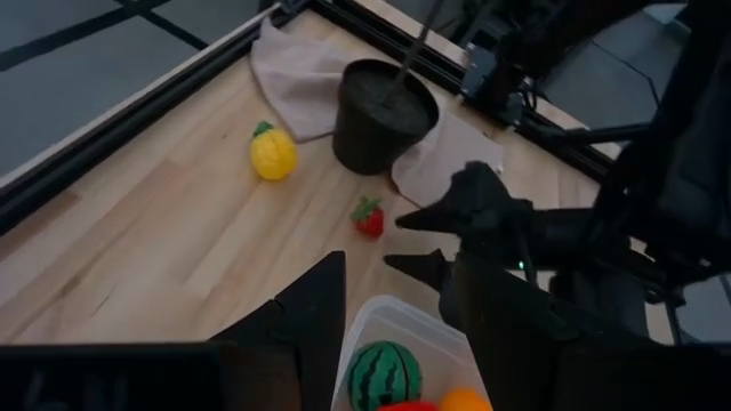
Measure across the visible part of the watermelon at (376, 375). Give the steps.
Actual span ~ 5.7 cm
Edges: (347, 383), (418, 364)
Apparent span = sqrt((418 - 347)**2 + (383 - 364)**2) = 73 px
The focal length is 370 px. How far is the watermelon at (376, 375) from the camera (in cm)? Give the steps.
Depth = focal length * actual span / apparent span = 370 * 5.7 / 73 = 28.9 cm
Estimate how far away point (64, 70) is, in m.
1.37
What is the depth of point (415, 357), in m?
0.30
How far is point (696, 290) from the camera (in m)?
2.20
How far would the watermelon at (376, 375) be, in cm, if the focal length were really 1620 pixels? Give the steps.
Depth = focal length * actual span / apparent span = 1620 * 5.7 / 73 = 126.5 cm
